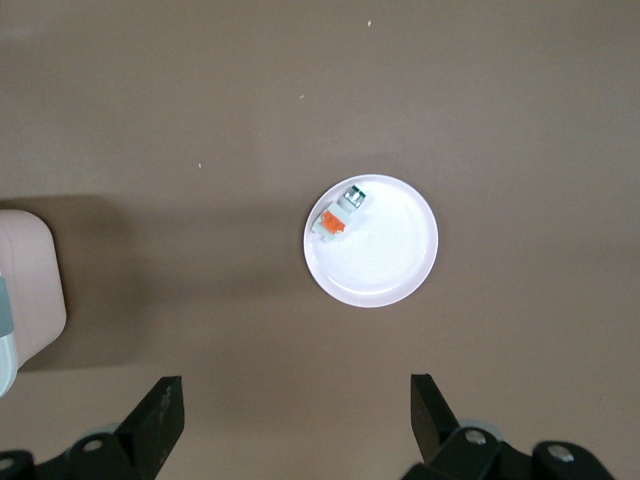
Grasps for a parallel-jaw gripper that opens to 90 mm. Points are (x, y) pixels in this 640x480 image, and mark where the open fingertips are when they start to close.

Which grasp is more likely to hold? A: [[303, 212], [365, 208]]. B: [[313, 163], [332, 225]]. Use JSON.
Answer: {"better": "A", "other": "finger_hits_object"}

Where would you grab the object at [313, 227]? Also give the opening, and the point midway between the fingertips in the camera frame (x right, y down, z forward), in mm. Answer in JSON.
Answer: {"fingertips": [[328, 180], [342, 240]], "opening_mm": 84, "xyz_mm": [18, -42, 535]}

